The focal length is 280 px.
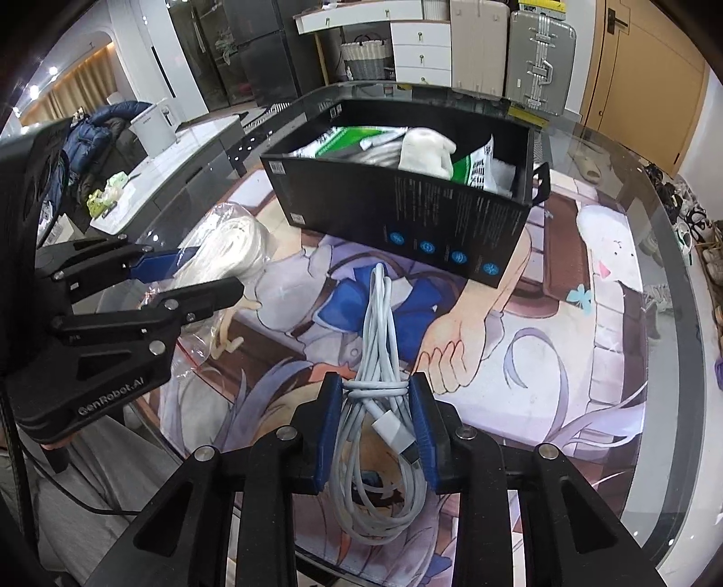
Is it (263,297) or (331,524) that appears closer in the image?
(331,524)

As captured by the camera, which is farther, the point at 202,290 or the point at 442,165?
the point at 442,165

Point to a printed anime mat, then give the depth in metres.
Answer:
(564, 339), 0.153 metres

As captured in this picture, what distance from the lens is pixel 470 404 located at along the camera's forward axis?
143mm

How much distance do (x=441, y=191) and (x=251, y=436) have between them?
17.7cm

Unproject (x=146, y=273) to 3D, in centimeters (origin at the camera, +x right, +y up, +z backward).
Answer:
(-13.6, 2.3, -12.2)

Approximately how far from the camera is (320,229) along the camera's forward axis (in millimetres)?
212

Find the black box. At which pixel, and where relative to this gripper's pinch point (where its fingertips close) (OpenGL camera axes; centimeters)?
[406,212], offset (1.8, 9.6, -2.7)

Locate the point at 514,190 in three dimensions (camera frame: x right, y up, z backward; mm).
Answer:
(97, 85, -163)

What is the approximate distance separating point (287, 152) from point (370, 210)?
88 mm

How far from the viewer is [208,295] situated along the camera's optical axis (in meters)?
0.124

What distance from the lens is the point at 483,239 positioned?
0.146 m

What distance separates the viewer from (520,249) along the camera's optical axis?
0.624 ft

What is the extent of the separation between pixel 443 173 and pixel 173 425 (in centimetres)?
26.4

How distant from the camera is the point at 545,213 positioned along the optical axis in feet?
0.681

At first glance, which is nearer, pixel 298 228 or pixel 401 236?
pixel 401 236

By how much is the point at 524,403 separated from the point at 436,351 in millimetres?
63

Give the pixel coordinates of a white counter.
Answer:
(149, 181)

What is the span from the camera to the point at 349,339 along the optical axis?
0.170 m

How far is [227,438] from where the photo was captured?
5.70 inches

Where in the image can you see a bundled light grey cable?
(379, 325)
